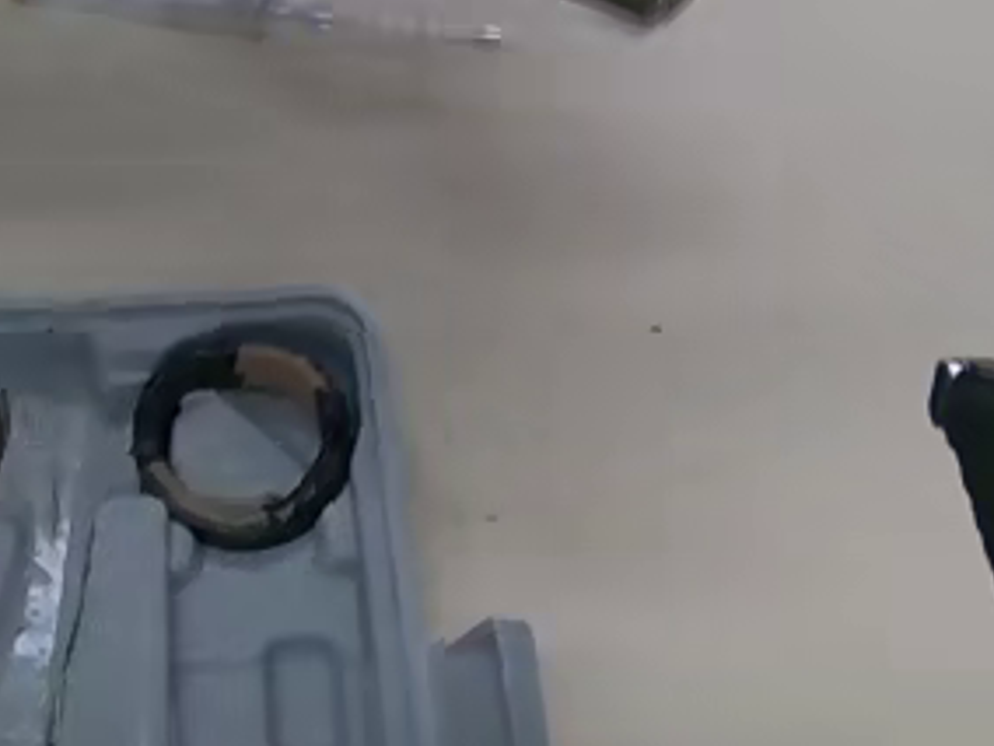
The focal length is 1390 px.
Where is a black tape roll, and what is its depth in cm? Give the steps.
Pixel: (218, 362)
Opposite edges: (158, 368), (325, 507)
Apparent size = √((325 - 158)² + (507 - 368)²) = 217 px
True size ≈ 4.6 cm
Depth = focal length × true size / apparent size = 1390 × 4.6 / 217 = 29.5 cm
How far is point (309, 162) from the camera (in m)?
0.346
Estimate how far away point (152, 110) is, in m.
0.355
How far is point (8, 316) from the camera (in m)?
0.295
